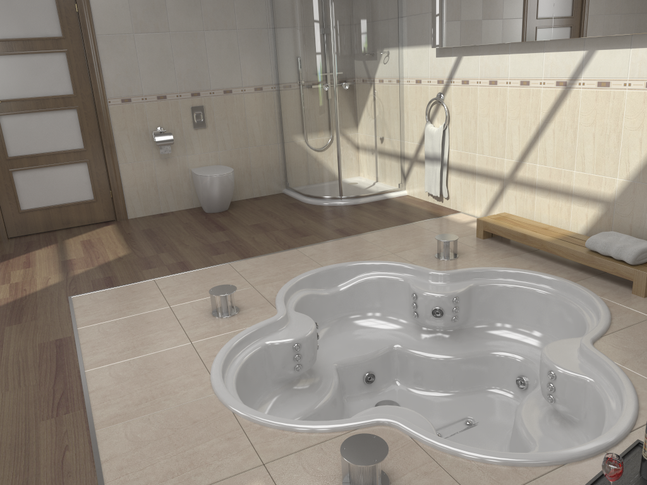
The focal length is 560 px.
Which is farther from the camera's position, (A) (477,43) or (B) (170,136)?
(B) (170,136)

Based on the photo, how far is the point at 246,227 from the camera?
4610 mm

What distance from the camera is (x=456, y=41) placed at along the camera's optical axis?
13.7 feet

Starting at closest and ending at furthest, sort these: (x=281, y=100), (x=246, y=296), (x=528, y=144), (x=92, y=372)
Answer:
1. (x=92, y=372)
2. (x=246, y=296)
3. (x=528, y=144)
4. (x=281, y=100)

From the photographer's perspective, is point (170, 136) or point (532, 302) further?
point (170, 136)

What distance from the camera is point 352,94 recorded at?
4.83 meters

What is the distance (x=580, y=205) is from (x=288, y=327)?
80.2 inches

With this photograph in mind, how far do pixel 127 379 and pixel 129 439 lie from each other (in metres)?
0.44

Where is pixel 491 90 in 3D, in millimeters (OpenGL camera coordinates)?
(1220, 1101, -4059)

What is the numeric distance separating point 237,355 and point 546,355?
1.43 m

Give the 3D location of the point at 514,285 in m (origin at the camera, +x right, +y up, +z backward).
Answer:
(1.12, -0.25, -3.29)

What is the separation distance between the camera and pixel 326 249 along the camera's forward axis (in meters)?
3.95

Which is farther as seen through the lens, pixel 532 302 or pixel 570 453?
pixel 532 302

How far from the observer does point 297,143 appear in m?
5.23

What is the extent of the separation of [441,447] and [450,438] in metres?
1.11

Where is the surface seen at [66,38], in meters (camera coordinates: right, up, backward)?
(-2.08, 1.65, -4.53)

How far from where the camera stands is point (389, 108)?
5012 millimetres

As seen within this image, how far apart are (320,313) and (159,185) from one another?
240 cm

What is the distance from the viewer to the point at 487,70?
406 centimetres

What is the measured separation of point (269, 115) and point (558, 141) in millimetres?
2800

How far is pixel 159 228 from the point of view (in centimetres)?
474

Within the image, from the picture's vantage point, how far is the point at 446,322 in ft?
10.8

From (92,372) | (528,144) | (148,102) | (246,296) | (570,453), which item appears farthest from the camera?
(148,102)
